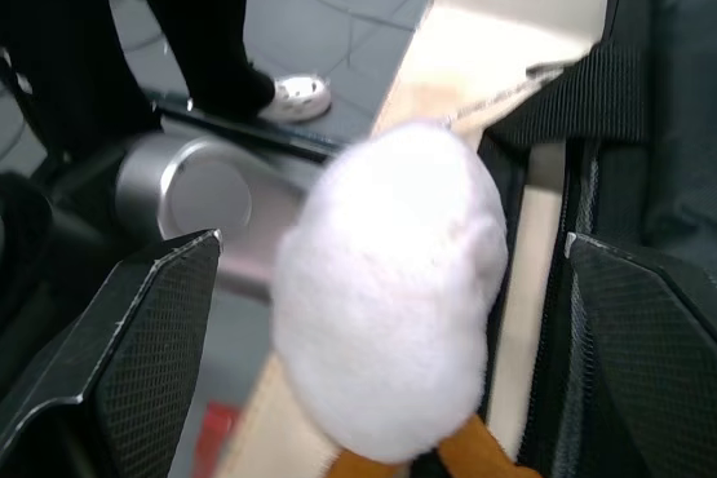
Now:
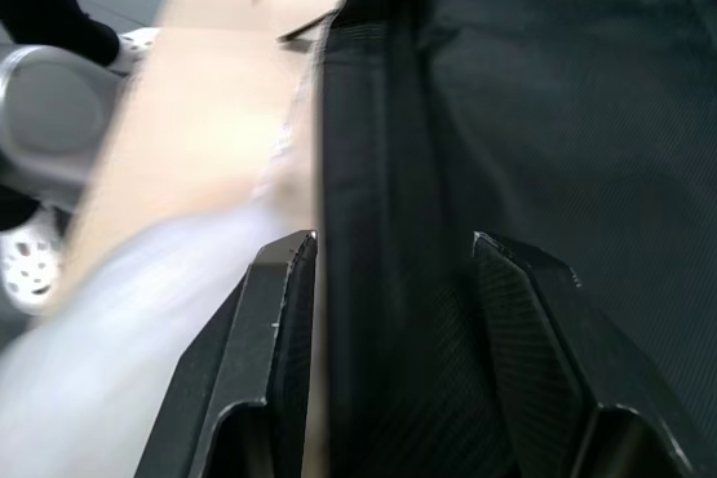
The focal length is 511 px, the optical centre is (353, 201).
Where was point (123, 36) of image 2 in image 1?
[279, 85]
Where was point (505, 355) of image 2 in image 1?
on the gripper
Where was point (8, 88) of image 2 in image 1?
[173, 182]
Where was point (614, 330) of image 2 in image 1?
on the gripper
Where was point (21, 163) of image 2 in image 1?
hidden
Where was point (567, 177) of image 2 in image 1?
out of view
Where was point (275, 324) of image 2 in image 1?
on the gripper
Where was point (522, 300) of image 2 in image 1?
on the gripper
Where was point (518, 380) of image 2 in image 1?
on the gripper
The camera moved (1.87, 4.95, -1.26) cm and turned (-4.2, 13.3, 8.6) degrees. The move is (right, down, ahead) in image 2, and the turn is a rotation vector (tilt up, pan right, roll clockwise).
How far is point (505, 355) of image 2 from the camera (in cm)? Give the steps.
In image 1: it moves with the camera, so can't triangulate
Estimated depth ≈ 7.7 cm
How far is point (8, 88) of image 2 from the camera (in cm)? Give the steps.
In image 1: (173, 182)
Lens distortion: small
Without the rotation = (173, 182) rotated by (4.2, -13.3, -8.6) degrees = (20, 180)
Parallax in y = 180 − 88 = 92 px
Pixels from centre = 180 − 201 = -21 px
Depth = (focal length × move down − pixels from centre × move ahead) / parallax = (511 × 4.95 − (-21) × (-1.26)) / 92 = (2529.45 − 26.46) / 92 = 2502.99 / 92 = 27.2 cm
